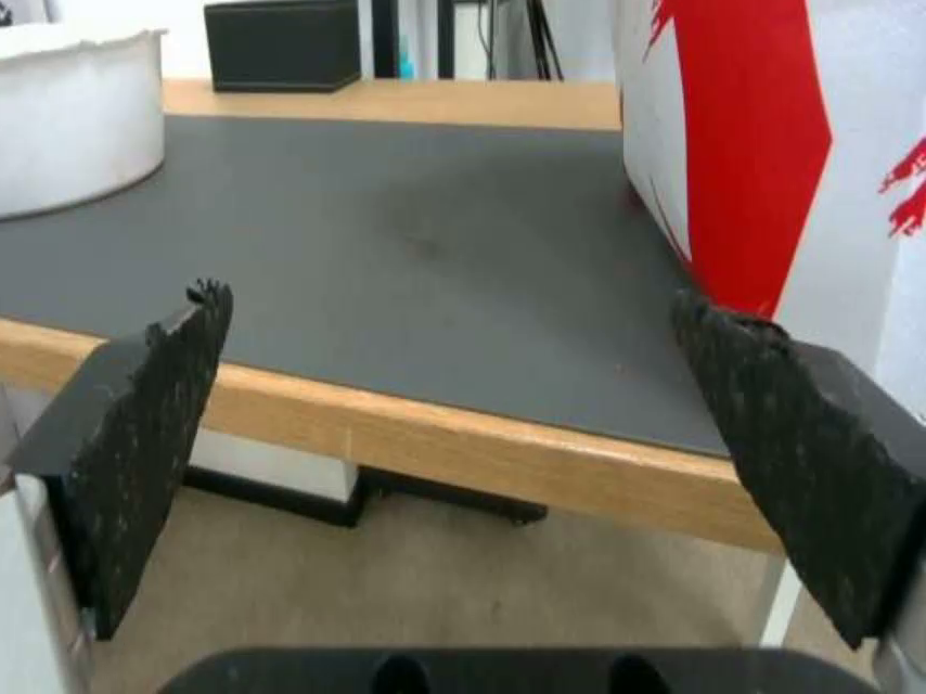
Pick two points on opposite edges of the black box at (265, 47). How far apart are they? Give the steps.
Real size ≈ 22.3 cm
Opposite edges: (209, 50), (358, 43)
Size in the image = sqrt((358 - 209)^2 + (50 - 43)^2) = 149 px
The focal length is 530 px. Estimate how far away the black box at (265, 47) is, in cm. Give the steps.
Depth = focal length * real size / size in the image = 530 * 22.3 / 149 = 79.3 cm
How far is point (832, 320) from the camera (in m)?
0.176
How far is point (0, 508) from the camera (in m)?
0.069
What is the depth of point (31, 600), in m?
0.063
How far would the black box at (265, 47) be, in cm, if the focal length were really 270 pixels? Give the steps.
Depth = focal length * real size / size in the image = 270 * 22.3 / 149 = 40.4 cm
